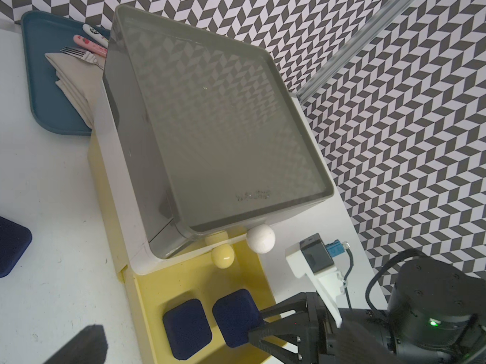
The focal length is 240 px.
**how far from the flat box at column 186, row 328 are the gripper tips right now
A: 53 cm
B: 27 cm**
B

